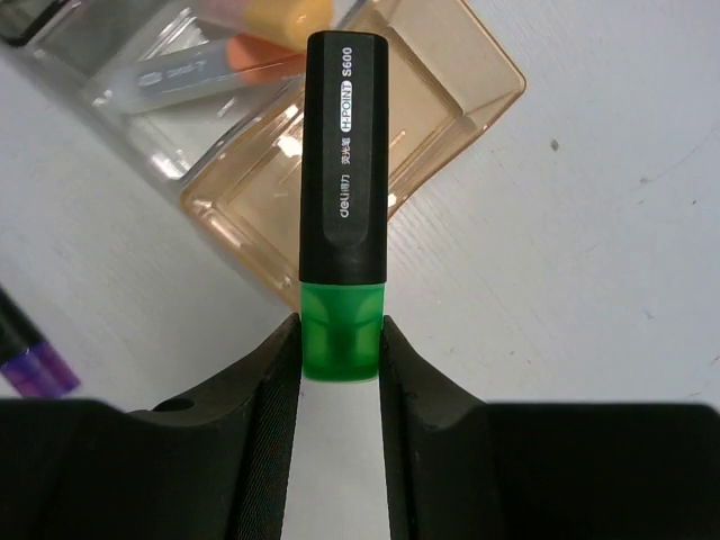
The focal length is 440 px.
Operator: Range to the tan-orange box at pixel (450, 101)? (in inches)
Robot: 10.7in.
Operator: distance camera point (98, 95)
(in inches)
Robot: 9.4in.
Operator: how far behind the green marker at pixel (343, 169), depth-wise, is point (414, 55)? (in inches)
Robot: 5.4in.
